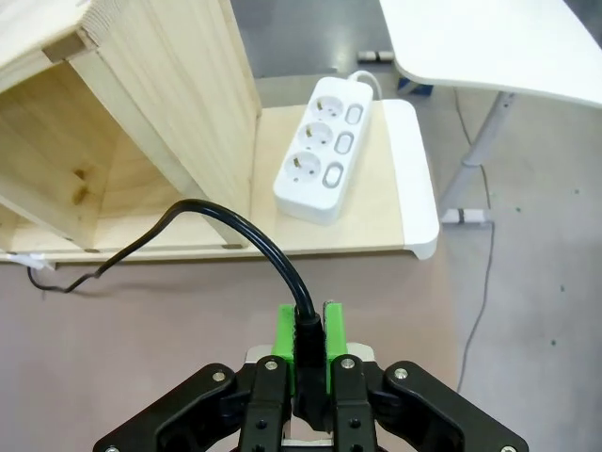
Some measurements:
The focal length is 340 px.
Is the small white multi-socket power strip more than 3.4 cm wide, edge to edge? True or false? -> true
